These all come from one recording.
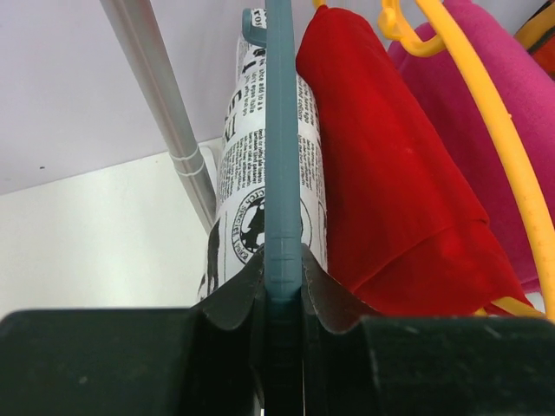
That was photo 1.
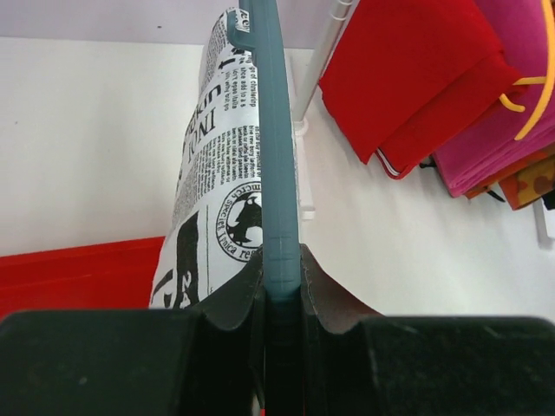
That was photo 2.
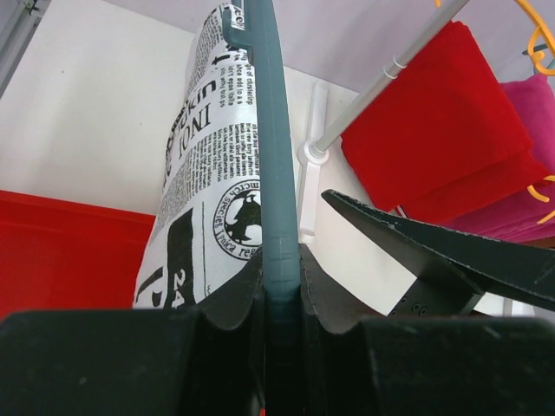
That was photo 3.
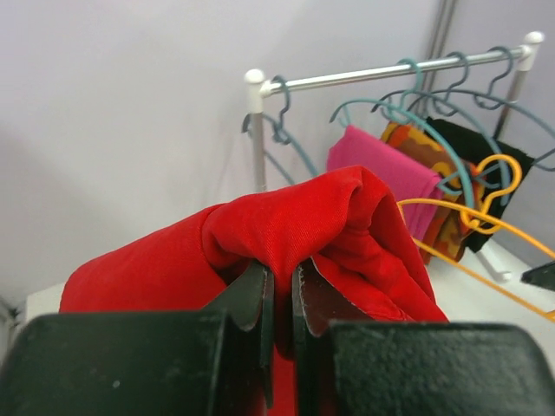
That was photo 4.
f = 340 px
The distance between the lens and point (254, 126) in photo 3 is 7.8 inches.
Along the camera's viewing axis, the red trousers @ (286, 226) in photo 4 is 4.4 inches out.
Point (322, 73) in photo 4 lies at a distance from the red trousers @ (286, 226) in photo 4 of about 30.7 inches.
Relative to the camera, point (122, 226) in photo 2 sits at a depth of 20.3 inches.
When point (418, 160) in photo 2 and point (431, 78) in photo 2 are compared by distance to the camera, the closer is point (431, 78) in photo 2.
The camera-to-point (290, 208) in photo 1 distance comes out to 4.0 inches.
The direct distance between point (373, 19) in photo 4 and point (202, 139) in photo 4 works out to 19.3 inches.
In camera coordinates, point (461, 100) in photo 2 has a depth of 16.4 inches.
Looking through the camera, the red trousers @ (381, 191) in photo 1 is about 7.9 inches away.
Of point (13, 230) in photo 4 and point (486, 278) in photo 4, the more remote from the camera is point (486, 278) in photo 4.
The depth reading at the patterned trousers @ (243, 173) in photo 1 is 7.0 inches.
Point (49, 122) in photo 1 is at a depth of 17.3 inches.
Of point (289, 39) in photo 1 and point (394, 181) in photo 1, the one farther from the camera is point (394, 181) in photo 1.
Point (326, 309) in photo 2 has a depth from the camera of 3.0 inches.
